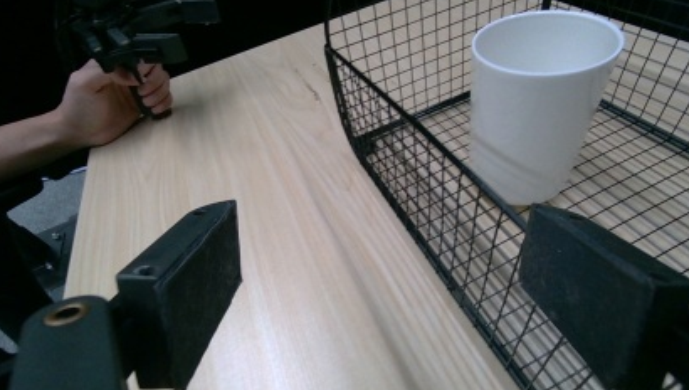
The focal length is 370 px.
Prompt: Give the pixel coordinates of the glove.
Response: I can't answer that: there isn't a glove in the photo.

Prompt: Point to the cup, then give the depth in millimetres.
Response: (x=536, y=101), 183 millimeters

